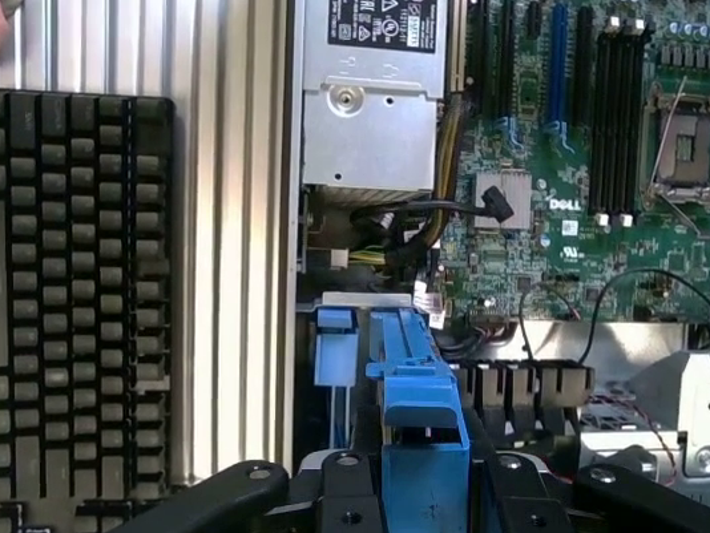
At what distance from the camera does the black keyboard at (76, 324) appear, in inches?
14.4 in

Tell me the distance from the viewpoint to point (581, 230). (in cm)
41.4 cm

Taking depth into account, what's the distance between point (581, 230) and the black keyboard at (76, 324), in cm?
38.5 cm

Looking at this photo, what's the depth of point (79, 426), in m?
0.370 m

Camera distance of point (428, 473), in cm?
11.4 cm

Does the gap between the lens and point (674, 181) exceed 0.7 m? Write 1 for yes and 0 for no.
0

